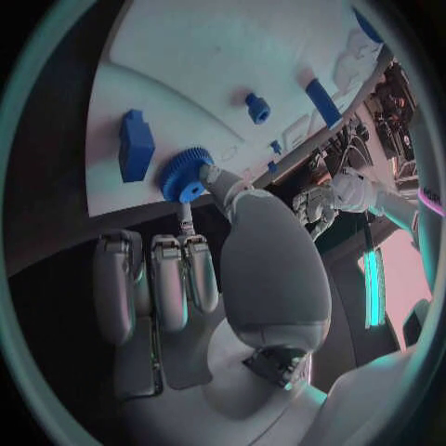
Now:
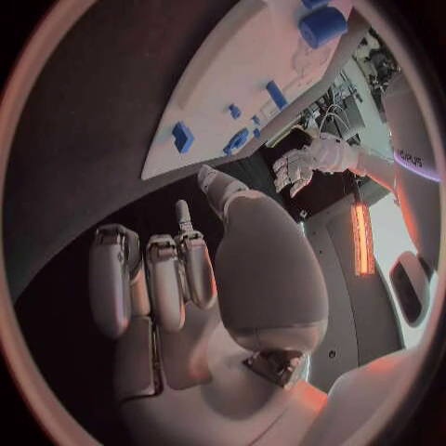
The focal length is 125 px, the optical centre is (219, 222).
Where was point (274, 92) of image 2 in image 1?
[320, 97]
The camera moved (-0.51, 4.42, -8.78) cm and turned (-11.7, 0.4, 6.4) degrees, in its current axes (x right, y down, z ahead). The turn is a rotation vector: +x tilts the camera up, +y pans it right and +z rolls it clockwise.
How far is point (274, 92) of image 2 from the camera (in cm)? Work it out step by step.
Match in image 1: (320, 97)
Lens distortion: too large to triangulate
Estimated depth ≈ 13.3 cm
